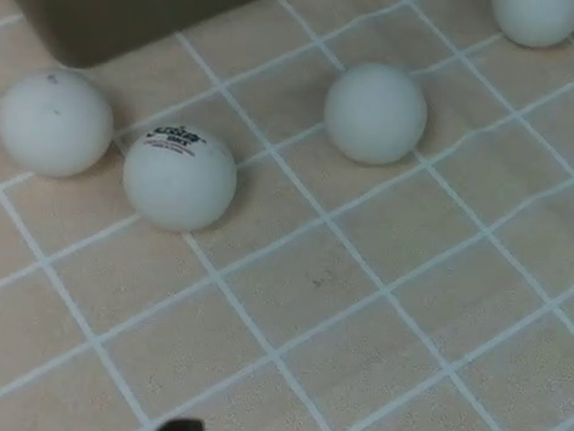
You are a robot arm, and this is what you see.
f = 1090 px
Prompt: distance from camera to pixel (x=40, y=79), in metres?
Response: 0.418 metres

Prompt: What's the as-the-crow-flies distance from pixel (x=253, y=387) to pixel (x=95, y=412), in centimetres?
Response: 5.3 centimetres

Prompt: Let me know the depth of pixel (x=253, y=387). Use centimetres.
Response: 38.4 centimetres

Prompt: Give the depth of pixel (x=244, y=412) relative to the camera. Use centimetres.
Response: 37.9 centimetres

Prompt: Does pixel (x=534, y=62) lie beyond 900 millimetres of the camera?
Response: Nope

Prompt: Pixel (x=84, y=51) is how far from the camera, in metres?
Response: 0.457 metres

